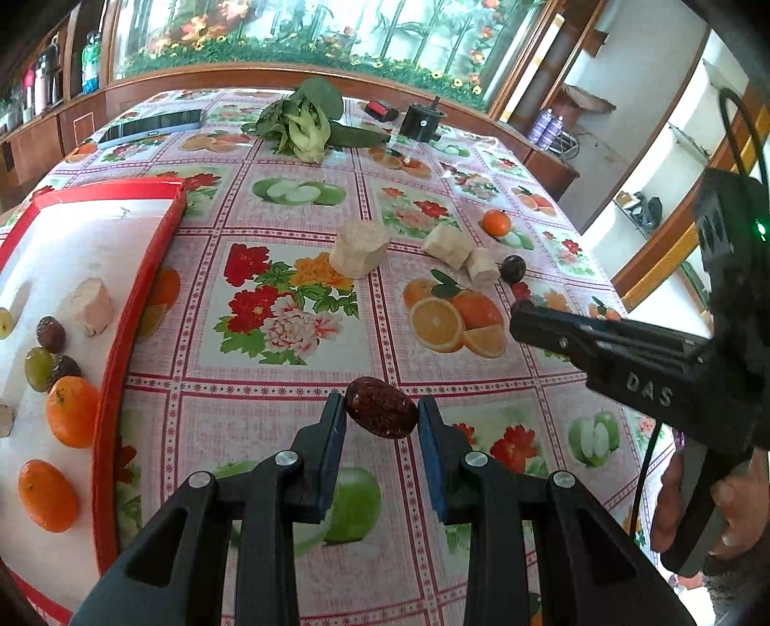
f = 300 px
Q: Would the horizontal pixel coordinate of the centre be smaller than that of the red-rimmed tray at 144,269?
A: No.
Q: Mirror this picture across its horizontal midline: is the red-rimmed tray at 144,269 now right or left of centre?
A: Left.
